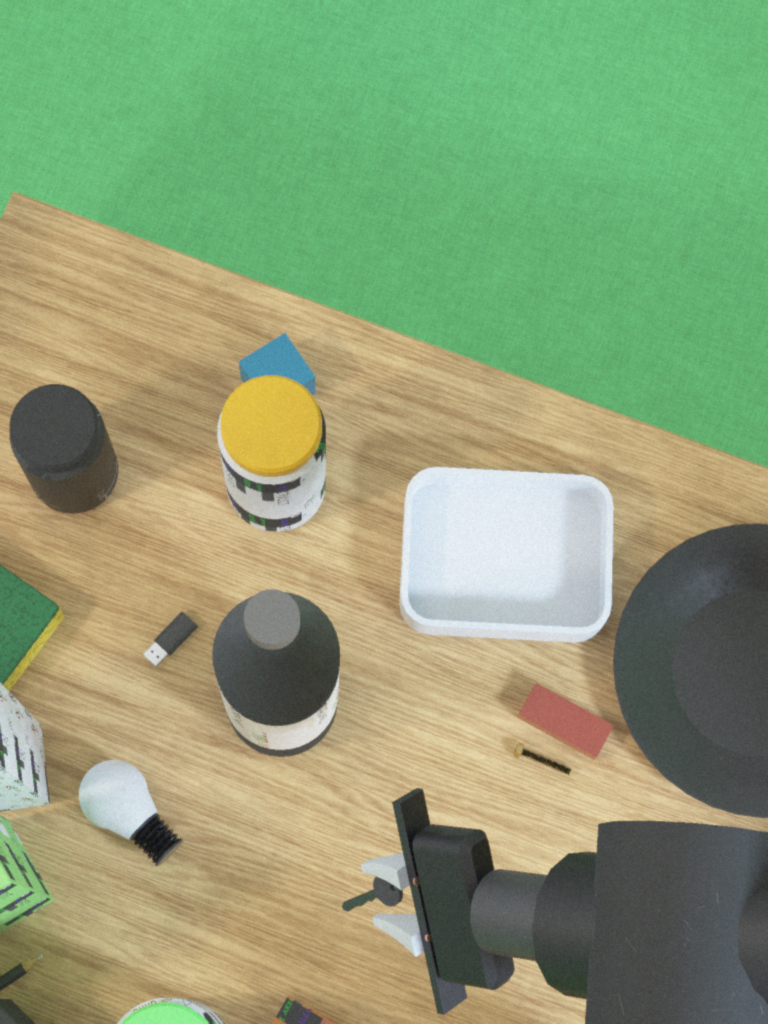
1. Camera distance of the jar located at [273, 452]? Answer in a sentence.
By my estimate, the jar located at [273, 452] is 4.0 feet from the camera.
2. Which sits further from the lens, the spot at pixel [726, 978] or the tray located at [506, 554]? Answer in a sentence.
Between the tray located at [506, 554] and the spot at pixel [726, 978], the more distant from the lens is the tray located at [506, 554].
3. How far is the bolt located at [540, 759] away from the jar located at [273, 452]? Answer in a sentence.
The 3D distance between the bolt located at [540, 759] and the jar located at [273, 452] comes to 1.0 feet.
4. Report the depth value at the bolt located at [540, 759]. Answer in a sentence.
The camera sees the bolt located at [540, 759] at a depth of 4.4 feet.
5. what is distance of the spot at pixel [753, 626] to the camera
Answer in a sentence.
The distance from the camera to the spot at pixel [753, 626] is 4.5 feet.
